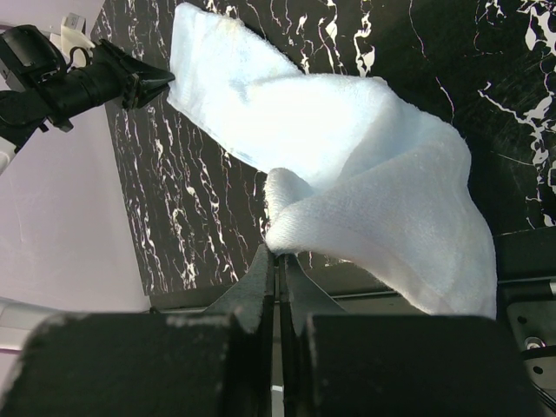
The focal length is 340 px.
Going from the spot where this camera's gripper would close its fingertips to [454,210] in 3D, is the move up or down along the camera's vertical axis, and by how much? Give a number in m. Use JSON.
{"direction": "up", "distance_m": 0.020}

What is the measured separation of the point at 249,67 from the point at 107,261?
61.5 cm

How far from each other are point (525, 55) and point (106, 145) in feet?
2.951

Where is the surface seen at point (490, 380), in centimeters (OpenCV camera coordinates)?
(1.9, 1.5, 3.0)

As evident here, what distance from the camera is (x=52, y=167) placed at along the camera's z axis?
0.796 m

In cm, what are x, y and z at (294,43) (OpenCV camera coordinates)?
(1.6, -20.6, 41.2)

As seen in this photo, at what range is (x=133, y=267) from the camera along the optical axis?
33.83 inches

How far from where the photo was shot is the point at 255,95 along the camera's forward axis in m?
0.443

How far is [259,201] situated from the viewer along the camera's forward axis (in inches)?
19.26

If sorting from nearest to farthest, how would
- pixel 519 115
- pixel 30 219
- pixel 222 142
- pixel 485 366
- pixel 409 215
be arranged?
pixel 485 366
pixel 409 215
pixel 519 115
pixel 222 142
pixel 30 219

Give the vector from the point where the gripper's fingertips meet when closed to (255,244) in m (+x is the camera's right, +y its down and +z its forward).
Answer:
(-0.037, 0.029, 0.359)

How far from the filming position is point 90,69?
503mm

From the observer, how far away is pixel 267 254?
133 mm

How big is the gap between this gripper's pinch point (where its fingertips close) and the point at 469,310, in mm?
160

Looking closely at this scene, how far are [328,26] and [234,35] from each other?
15.7 centimetres

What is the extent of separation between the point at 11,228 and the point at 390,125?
2.637ft

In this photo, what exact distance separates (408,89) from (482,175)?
0.344ft

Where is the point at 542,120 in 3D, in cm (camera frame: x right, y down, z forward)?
(19.7, -7.0, 25.4)

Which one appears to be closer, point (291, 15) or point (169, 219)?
point (291, 15)

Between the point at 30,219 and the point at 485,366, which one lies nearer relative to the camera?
the point at 485,366

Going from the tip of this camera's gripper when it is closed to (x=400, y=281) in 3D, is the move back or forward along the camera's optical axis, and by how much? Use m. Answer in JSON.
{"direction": "forward", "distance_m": 0.041}

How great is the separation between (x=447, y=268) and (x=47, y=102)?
20.13 inches

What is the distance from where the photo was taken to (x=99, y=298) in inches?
31.27

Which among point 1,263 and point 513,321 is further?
point 1,263

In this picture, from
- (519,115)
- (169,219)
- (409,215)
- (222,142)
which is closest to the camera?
(409,215)

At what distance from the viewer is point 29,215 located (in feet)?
2.440

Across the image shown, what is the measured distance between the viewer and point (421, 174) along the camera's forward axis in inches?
8.73
